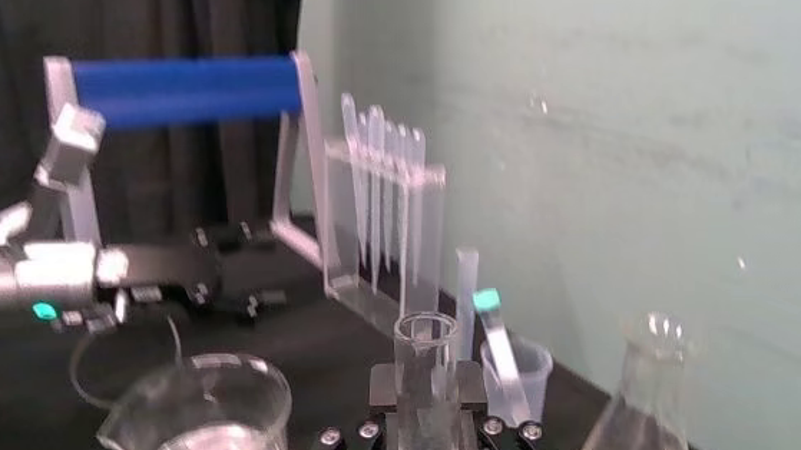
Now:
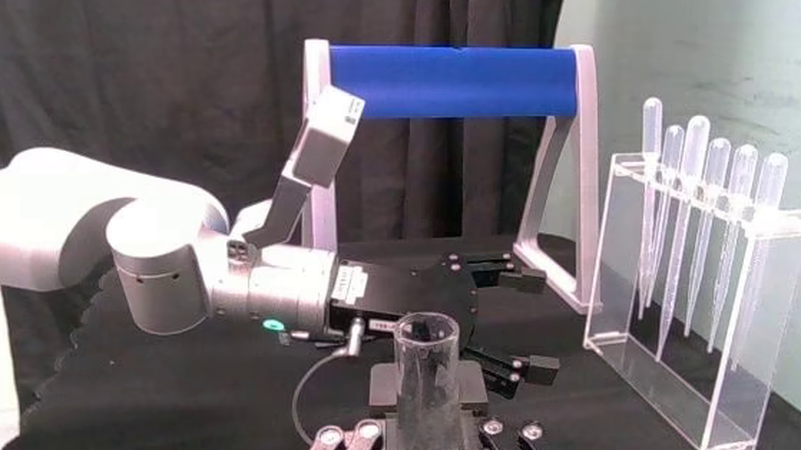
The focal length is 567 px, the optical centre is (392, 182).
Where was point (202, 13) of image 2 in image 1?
out of view
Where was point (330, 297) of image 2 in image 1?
[97, 280]
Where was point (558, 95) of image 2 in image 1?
[285, 96]
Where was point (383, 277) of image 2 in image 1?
[141, 255]
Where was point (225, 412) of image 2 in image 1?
[5, 405]
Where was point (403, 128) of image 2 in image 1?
[162, 135]
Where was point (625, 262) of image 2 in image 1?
[349, 223]
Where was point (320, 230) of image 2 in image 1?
[82, 227]
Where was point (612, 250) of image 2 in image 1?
[339, 215]
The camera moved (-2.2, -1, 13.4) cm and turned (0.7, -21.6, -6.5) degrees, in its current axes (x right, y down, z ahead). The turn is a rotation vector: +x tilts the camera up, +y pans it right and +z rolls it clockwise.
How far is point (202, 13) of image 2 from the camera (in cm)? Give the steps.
Same point in image 1: out of view, so can't triangulate
Depth: about 117.8 cm
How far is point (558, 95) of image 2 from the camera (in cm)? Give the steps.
Same point in image 1: (285, 96)
Lens distortion: small
With the camera's turn undone = (285, 96) rotated by (-0.7, 21.6, 6.5) degrees = (511, 104)
Shift in x = 511 - 558 = -47 px
Pixels from centre = 511 - 392 = 119 px
Depth = (focal length * move right - pixels from centre * move ahead) / shift = (567 * (-2.2) - 119 * 13.4) / (-47) = (-1247.4 - 1594.6) / (-47) = -2842 / (-47) = 60.5 cm
